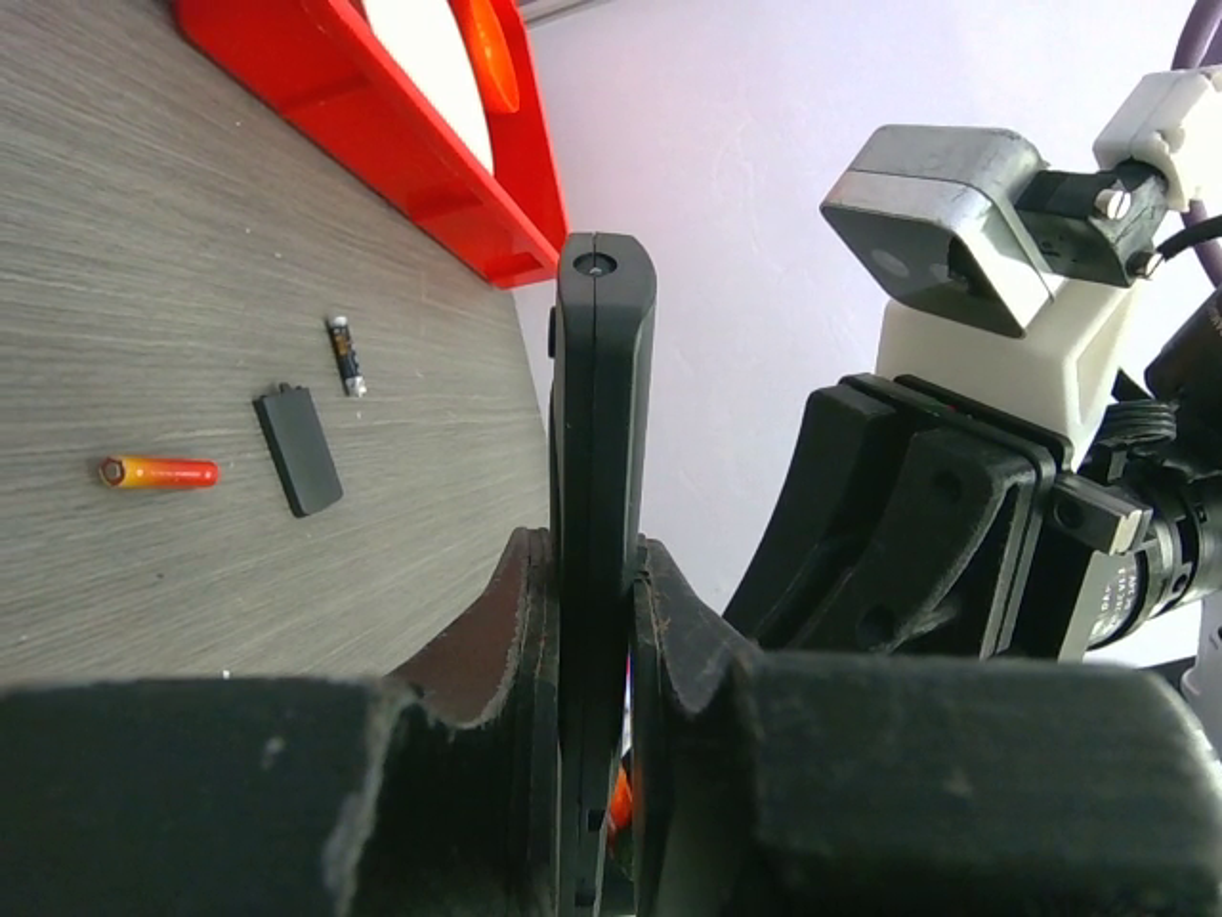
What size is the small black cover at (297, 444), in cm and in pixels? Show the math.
Real size ≈ 5.6 cm
Endpoints: (279, 391), (320, 508)
Size in pixels = √((320 - 279)² + (508 - 391)²) = 124 px
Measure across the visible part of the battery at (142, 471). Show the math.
Real size ≈ 4.0 cm
Endpoints: (100, 471), (218, 471)
Size in pixels = 218 - 100 = 118 px
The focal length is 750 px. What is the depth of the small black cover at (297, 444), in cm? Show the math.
Distance from the camera = focal length × real size / size in pixels = 750 × 5.6 / 124 = 33.9 cm
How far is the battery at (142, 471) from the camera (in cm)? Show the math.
Distance from the camera = focal length × real size / size in pixels = 750 × 4.0 / 118 = 25.4 cm
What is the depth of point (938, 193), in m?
0.141
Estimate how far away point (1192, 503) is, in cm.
19.1
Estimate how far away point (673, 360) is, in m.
0.785
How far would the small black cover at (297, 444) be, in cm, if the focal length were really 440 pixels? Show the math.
Distance from the camera = focal length × real size / size in pixels = 440 × 5.6 / 124 = 19.9 cm
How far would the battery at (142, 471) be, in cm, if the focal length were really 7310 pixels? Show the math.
Distance from the camera = focal length × real size / size in pixels = 7310 × 4.0 / 118 = 247.8 cm
